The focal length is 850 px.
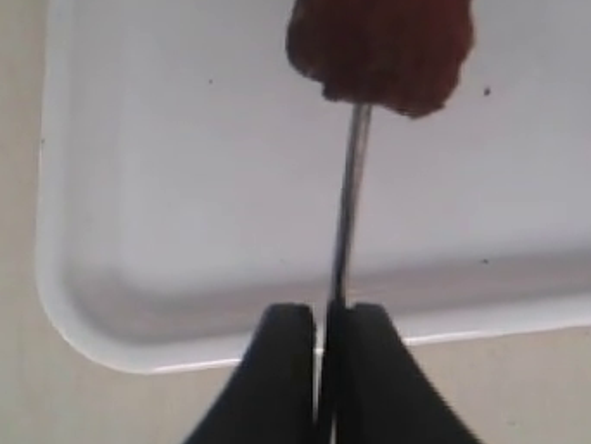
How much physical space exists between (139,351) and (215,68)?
0.081 m

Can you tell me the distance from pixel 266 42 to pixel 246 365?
0.154 metres

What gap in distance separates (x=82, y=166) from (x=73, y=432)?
0.068m

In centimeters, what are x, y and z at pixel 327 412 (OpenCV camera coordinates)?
(0.4, 2.4, 11.1)

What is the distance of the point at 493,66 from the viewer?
0.227m

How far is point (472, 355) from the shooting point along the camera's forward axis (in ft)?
0.666

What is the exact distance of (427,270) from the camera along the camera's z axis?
21.0 centimetres

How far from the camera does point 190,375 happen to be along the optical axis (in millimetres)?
208

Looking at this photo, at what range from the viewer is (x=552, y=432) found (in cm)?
19.5

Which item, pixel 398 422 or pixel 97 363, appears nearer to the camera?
pixel 398 422

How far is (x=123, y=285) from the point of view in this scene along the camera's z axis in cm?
21.8

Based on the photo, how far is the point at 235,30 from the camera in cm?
24.0

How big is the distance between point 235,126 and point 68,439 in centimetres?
8.7

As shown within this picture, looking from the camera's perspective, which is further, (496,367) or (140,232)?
(140,232)

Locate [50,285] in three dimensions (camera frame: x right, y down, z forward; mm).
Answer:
(-61, 16, 217)

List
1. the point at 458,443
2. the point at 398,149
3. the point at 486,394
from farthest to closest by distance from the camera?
1. the point at 398,149
2. the point at 486,394
3. the point at 458,443

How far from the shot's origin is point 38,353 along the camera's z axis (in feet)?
0.708

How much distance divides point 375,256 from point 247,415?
127 millimetres

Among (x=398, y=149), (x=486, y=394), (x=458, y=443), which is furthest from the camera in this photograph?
(x=398, y=149)

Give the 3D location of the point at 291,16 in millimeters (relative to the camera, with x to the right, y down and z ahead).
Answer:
(-1, -59, 239)

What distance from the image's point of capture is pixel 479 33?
0.756 feet
